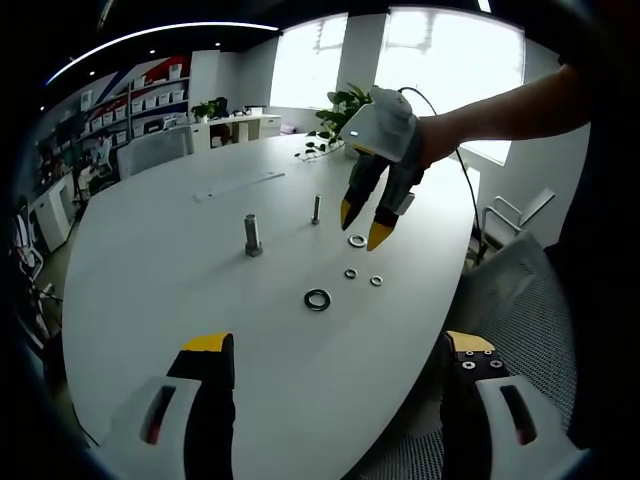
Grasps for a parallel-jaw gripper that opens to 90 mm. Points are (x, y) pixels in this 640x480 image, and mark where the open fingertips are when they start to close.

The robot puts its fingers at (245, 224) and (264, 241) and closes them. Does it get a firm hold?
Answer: Yes

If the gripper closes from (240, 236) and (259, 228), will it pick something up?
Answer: Yes

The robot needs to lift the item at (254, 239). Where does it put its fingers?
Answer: [[238, 228], [265, 240]]

